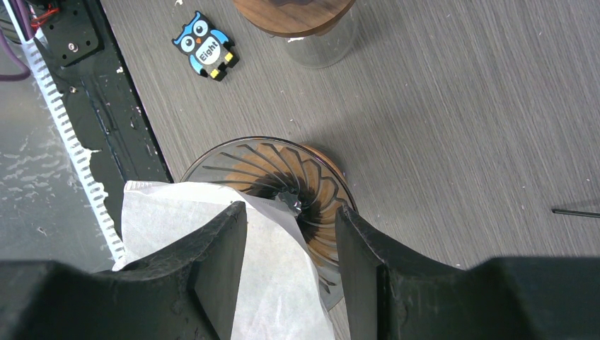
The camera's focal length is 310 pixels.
[request] Can I get the width of the small owl toy?
[reply] 0.066 metres.
[request] The small owl toy is how far from the camera?
[reply] 0.346 metres.
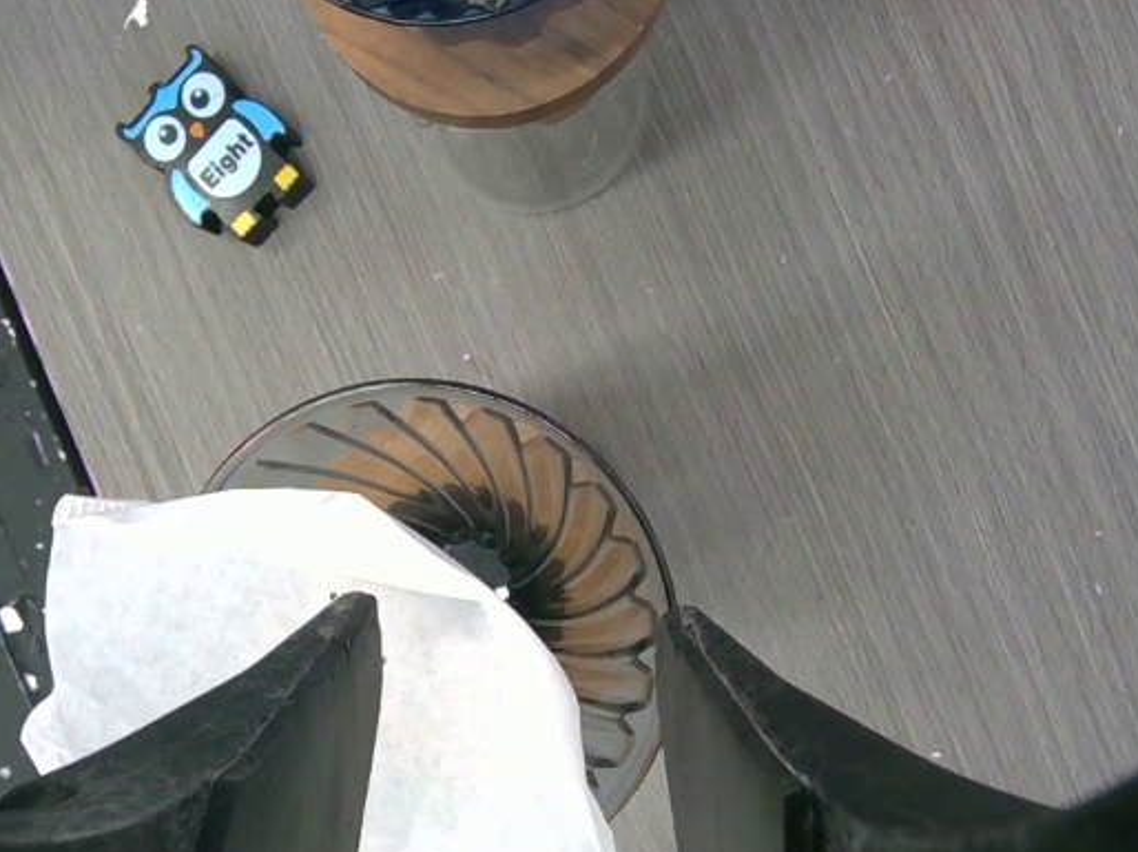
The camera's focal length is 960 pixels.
[request] The small owl toy is how far from the camera?
[reply] 0.377 metres.
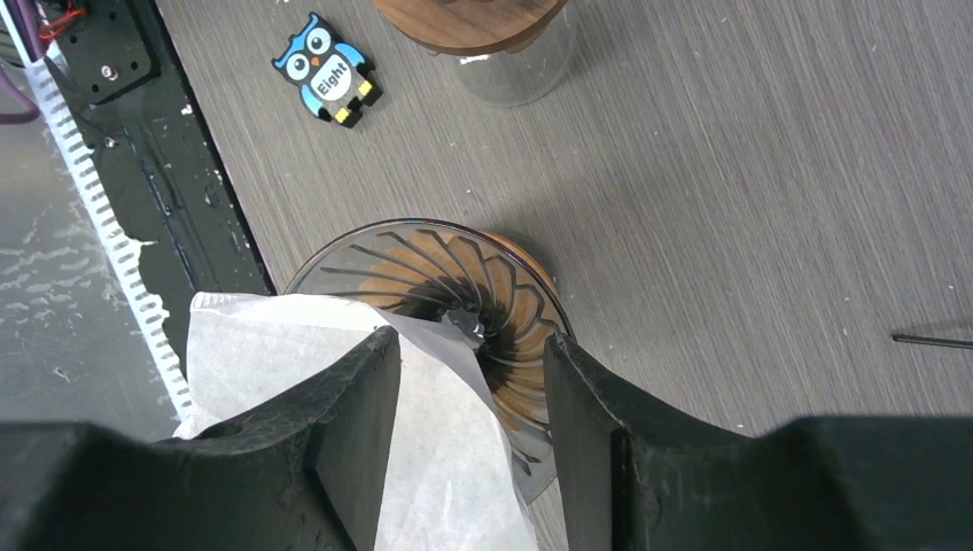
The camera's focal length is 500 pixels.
[request] The small owl toy is how far from the camera?
[reply] 0.342 metres.
